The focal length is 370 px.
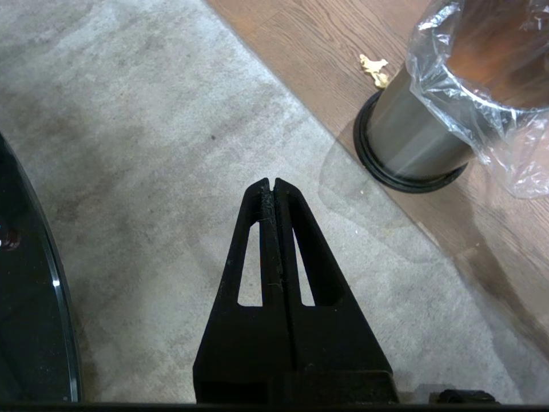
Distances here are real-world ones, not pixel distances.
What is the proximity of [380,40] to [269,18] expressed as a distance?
25.4 centimetres

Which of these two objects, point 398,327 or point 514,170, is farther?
point 398,327

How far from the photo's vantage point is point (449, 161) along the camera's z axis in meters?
0.67

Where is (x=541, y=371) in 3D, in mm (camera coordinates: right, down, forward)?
(468, 292, 694)

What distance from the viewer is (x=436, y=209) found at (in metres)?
0.76

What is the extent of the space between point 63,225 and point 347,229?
55.6cm

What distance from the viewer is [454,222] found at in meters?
0.76

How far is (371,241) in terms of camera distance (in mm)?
733

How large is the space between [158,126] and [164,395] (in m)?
0.52

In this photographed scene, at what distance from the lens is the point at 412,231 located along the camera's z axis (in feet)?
2.44

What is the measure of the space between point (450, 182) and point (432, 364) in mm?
344

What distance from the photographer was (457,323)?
0.70 m

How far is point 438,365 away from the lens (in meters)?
0.68

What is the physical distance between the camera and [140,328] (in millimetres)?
656

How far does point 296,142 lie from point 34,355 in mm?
612

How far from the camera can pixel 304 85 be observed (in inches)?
32.05

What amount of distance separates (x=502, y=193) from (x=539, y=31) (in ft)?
1.07

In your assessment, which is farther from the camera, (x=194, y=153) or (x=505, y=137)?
(x=194, y=153)

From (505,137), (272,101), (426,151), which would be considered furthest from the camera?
(272,101)

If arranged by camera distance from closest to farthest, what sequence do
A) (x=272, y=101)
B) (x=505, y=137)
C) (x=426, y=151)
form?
(x=505, y=137)
(x=426, y=151)
(x=272, y=101)

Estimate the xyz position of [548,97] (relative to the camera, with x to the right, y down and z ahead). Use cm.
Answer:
(35.3, -14.1, 51.7)

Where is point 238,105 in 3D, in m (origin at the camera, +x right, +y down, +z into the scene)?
(-0.079, -0.214, 0.790)

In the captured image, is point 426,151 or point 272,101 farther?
point 272,101
